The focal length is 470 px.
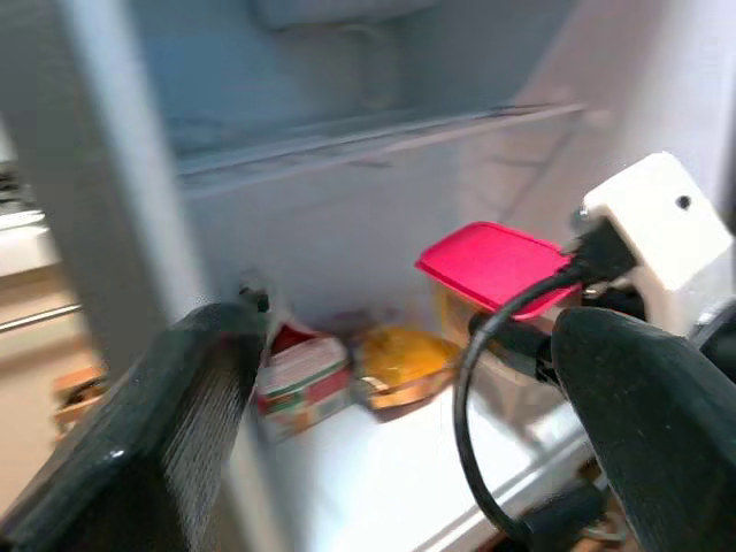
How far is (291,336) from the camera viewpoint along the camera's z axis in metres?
0.329

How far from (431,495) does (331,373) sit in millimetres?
100

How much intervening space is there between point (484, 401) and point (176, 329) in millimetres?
285

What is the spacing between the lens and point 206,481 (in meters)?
0.073

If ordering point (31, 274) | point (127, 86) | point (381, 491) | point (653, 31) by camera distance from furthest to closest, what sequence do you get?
point (31, 274), point (653, 31), point (381, 491), point (127, 86)

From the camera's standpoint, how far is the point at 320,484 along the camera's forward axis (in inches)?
11.14

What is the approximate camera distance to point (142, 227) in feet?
0.464

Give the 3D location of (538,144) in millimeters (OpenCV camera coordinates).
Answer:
(154, -124, 432)

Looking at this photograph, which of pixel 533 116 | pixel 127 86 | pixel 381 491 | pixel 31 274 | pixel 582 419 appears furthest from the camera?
pixel 31 274

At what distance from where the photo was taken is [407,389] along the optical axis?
332mm

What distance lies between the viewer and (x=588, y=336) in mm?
89

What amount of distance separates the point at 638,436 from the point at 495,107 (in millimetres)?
435

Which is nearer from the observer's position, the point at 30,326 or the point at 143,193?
the point at 143,193

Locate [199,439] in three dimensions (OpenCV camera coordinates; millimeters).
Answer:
(-26, 24, 69)

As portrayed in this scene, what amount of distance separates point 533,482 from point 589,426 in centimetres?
21.9

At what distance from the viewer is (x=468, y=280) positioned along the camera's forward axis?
0.309 meters

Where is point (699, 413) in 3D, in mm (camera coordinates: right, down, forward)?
(43, 18, 62)

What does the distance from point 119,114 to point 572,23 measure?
368mm

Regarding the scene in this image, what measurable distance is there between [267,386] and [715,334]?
24.2 cm

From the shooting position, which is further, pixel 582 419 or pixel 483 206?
pixel 483 206

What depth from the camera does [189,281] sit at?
151 mm

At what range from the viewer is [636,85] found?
0.352 m

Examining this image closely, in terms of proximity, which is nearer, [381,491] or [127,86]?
[127,86]
